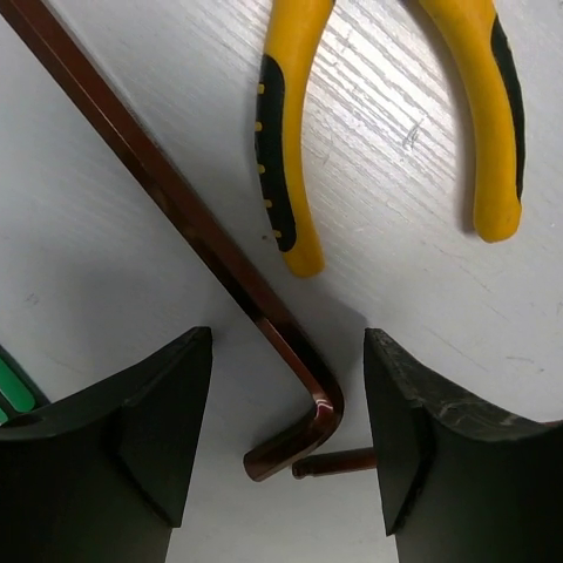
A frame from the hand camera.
If the robot turns its camera a little to the left, does the pliers at 468,24 move toward the middle of the view? Answer: No.
Which side of the pliers at 468,24 would I tap, left or right as seen in the image, to move it farther from the reddish-brown hex key at 302,357? Answer: Left.
